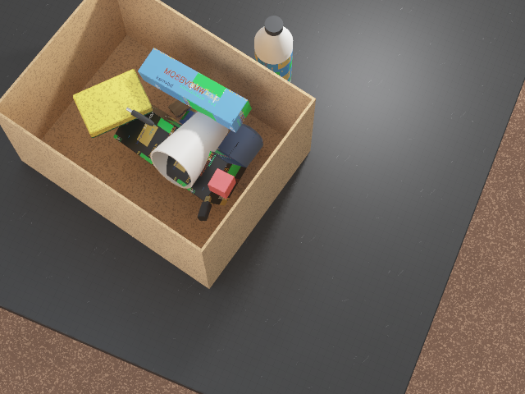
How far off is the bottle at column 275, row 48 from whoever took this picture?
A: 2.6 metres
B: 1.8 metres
B
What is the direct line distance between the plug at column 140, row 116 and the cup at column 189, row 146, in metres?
0.1 metres
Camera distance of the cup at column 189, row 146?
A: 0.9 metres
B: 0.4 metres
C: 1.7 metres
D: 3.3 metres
C
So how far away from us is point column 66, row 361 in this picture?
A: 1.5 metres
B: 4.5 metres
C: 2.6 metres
C
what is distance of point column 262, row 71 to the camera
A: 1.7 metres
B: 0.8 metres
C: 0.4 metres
A
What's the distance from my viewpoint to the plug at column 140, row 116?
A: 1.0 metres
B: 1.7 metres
B
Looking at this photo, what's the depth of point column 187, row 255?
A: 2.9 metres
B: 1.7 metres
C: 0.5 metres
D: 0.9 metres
B
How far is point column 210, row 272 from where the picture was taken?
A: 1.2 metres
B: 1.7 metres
B
